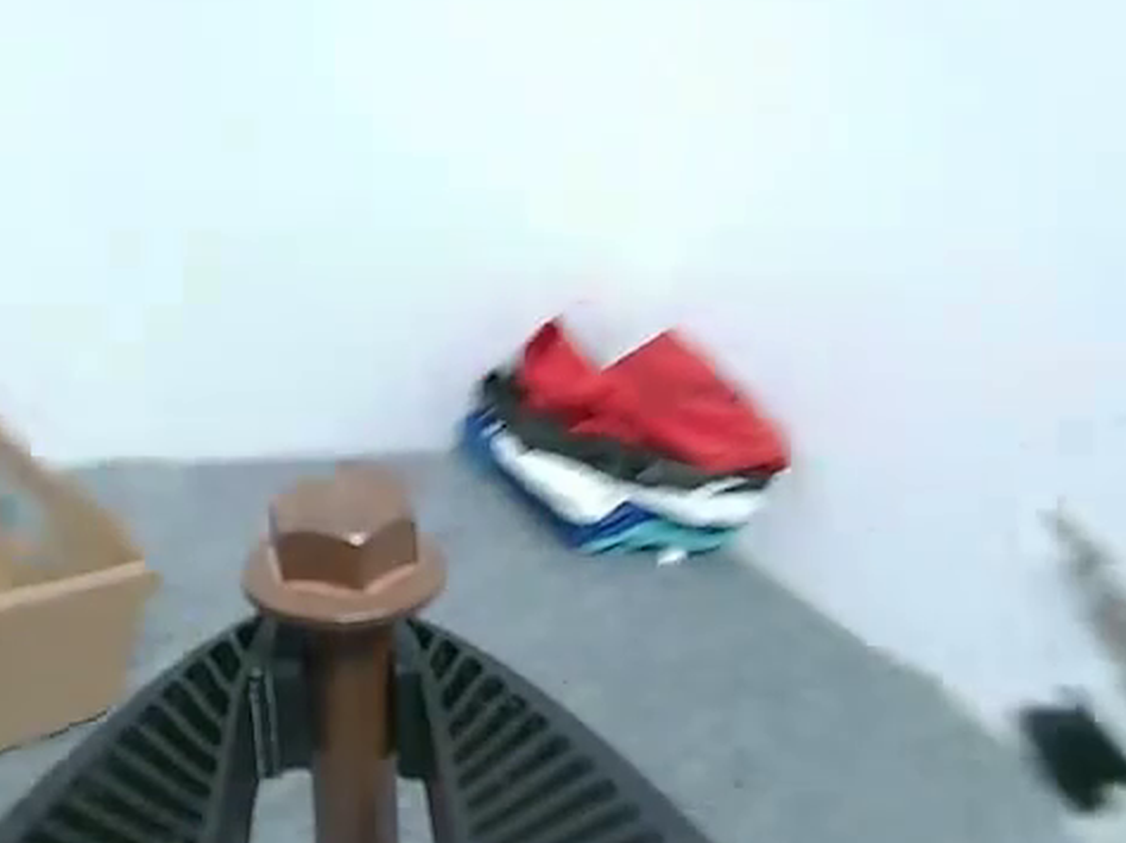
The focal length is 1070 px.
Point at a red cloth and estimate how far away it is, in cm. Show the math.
Location: (661, 397)
Opposite edges: (526, 351), (772, 425)
Size in the image = sqrt((772 - 526)^2 + (425 - 351)^2) = 257 px
Real size: about 17.8 cm
Distance = focal length * real size / size in the image = 1070 * 17.8 / 257 = 74.1 cm
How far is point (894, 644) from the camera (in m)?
0.704
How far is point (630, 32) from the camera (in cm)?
68.8
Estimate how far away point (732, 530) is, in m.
0.752
